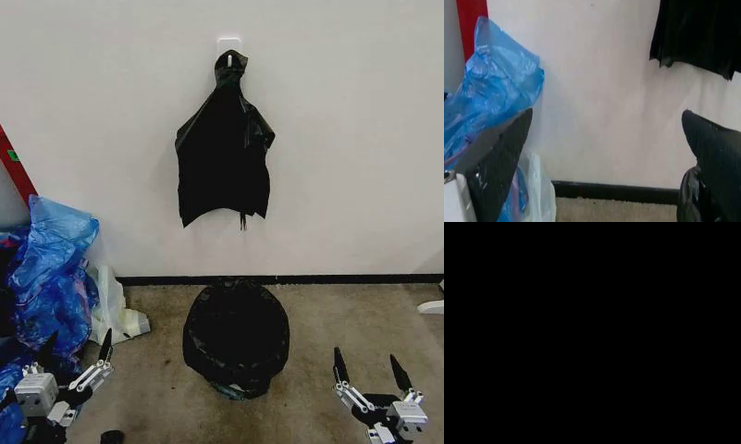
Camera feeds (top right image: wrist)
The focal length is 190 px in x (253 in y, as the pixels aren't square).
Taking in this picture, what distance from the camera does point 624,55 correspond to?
1.789ft

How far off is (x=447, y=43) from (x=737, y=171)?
34.85 inches

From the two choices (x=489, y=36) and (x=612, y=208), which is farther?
(x=612, y=208)

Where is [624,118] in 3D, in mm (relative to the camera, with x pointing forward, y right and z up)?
(609, 103, -17)

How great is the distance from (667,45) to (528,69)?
355 millimetres

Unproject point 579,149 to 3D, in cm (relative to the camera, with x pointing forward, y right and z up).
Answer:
(64.5, -4.6, -9.9)

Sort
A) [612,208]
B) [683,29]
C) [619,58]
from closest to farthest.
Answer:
[683,29] → [619,58] → [612,208]

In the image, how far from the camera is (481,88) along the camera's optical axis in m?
0.427

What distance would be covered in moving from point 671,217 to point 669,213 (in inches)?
0.53

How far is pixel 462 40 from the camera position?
0.667 meters

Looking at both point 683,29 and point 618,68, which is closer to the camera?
point 683,29

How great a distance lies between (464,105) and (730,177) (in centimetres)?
46.9

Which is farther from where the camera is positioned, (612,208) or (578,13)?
(612,208)

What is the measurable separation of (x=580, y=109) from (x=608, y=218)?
30.0cm

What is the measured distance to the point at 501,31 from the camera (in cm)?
51.7

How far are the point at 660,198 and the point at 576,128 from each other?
14.95 inches

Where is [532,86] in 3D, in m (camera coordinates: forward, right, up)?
(0.527, -0.166, 0.050)

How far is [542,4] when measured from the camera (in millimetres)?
503

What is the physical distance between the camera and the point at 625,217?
656 mm

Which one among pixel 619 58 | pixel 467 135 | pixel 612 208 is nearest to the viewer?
pixel 467 135

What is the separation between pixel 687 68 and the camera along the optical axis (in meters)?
0.561

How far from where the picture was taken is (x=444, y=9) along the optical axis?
2.189ft

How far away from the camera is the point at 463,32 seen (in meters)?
0.659
